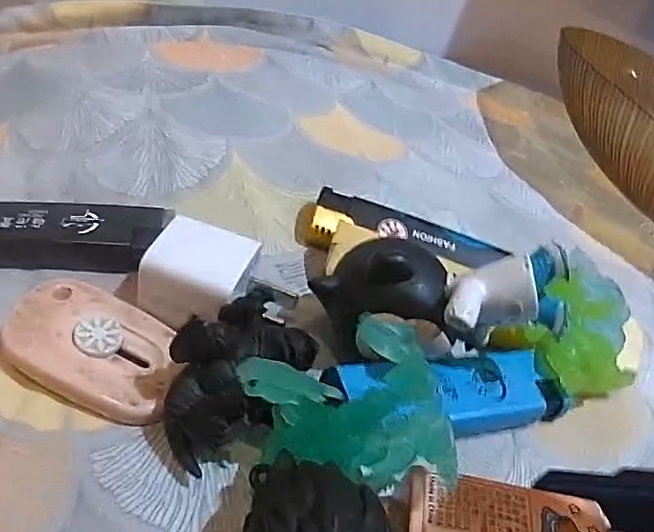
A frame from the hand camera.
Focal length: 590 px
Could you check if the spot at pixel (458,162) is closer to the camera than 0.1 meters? no
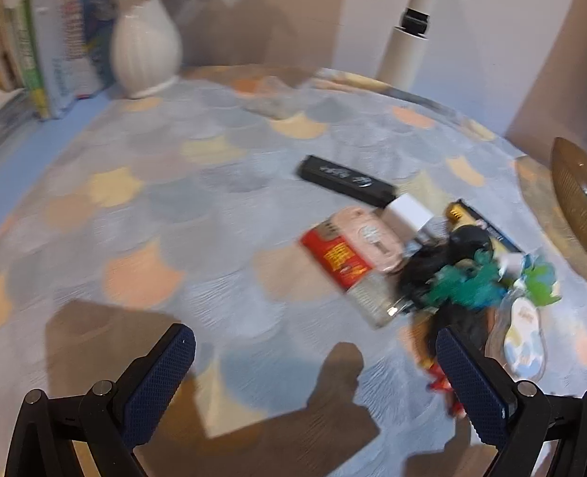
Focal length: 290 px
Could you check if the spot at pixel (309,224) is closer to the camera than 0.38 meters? yes
